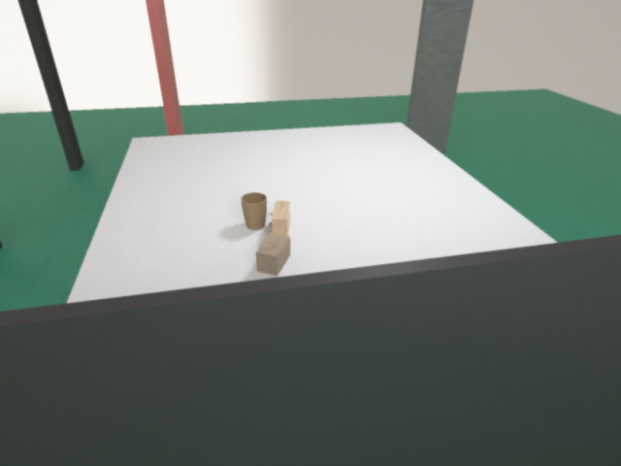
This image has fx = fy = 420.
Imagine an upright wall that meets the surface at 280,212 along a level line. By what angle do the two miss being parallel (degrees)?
About 90°

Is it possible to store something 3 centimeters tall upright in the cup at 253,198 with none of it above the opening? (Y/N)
Y

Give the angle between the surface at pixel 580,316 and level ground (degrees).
About 90°

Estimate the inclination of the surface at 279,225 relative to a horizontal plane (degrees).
About 90°

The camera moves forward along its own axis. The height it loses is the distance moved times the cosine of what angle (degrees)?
About 58°

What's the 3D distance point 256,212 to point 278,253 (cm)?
About 17 centimeters

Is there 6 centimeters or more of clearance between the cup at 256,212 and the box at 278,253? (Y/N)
Y

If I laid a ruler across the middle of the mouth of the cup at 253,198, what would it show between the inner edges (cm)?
About 5 centimeters

